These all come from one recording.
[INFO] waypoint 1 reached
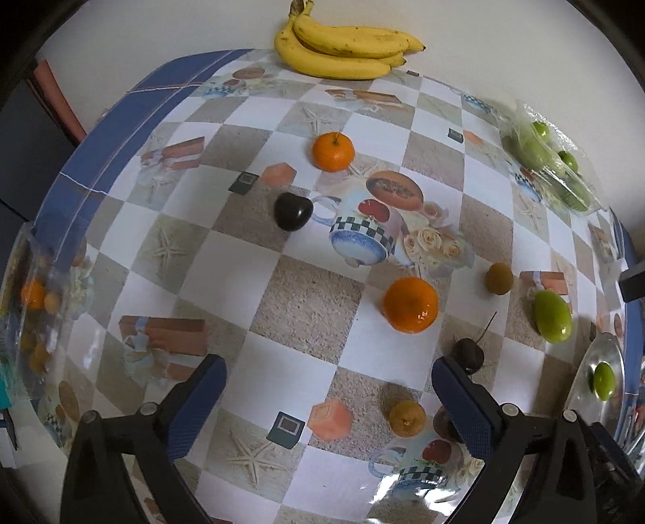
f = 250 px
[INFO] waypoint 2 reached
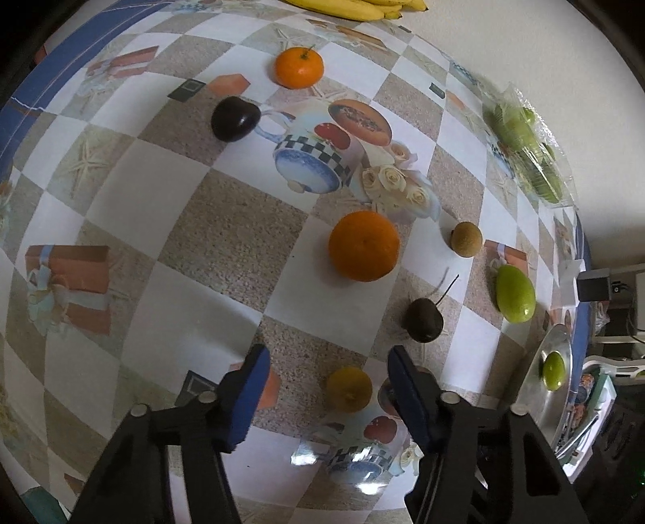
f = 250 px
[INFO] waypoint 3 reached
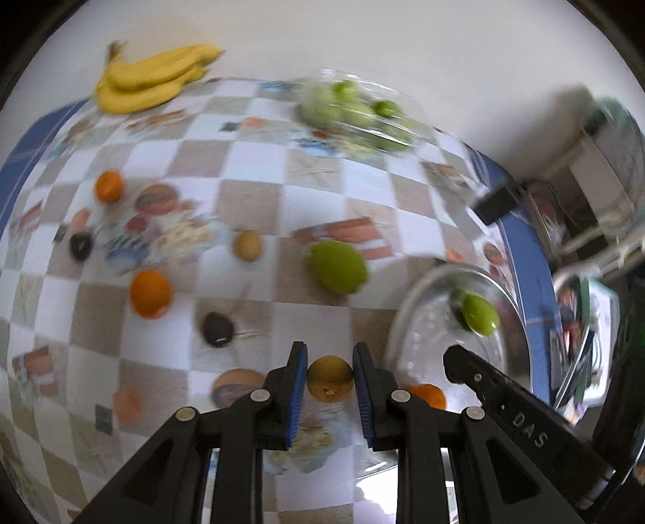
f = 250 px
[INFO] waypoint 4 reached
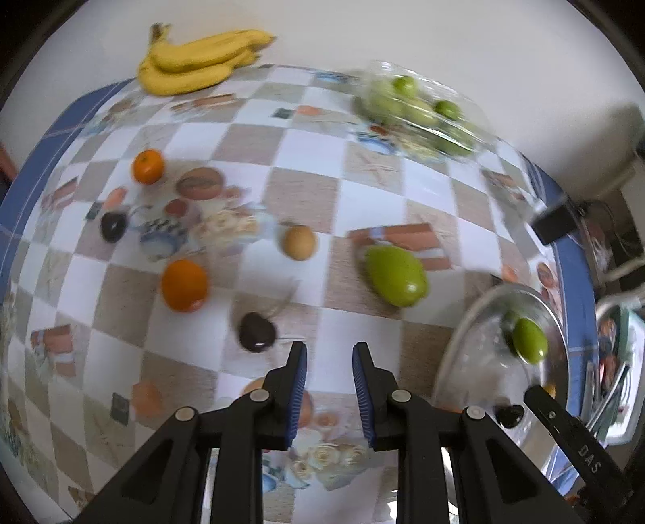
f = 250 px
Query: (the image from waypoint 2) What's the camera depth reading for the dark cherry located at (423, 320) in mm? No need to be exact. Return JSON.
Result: {"value_mm": 137}
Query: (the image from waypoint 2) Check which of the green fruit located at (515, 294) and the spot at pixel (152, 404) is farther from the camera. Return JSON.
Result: {"value": "green fruit located at (515, 294)"}
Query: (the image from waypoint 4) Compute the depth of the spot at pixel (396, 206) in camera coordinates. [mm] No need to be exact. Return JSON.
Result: {"value_mm": 225}
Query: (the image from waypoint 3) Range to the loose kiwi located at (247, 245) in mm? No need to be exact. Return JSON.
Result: {"value_mm": 189}
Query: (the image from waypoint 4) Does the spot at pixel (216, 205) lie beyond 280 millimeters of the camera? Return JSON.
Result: {"value": false}
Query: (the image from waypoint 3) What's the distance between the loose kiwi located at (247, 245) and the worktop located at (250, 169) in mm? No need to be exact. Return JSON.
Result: {"value_mm": 104}
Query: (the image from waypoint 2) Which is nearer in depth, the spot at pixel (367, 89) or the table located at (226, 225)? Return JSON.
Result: {"value": "table located at (226, 225)"}
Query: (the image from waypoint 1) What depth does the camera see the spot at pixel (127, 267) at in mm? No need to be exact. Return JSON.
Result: {"value_mm": 175}
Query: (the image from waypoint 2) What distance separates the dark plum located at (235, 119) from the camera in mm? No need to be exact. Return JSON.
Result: {"value_mm": 109}
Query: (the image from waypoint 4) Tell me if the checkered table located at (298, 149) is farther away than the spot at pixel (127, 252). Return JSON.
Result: {"value": true}
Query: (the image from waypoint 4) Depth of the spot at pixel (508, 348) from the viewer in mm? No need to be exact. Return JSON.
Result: {"value_mm": 205}
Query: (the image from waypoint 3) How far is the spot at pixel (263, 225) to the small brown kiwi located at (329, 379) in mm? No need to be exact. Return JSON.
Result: {"value_mm": 158}
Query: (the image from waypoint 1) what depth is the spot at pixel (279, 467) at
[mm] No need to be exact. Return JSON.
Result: {"value_mm": 140}
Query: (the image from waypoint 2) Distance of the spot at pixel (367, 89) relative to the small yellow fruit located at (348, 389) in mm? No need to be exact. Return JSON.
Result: {"value_mm": 224}
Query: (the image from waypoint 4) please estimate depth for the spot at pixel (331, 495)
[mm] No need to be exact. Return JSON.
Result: {"value_mm": 141}
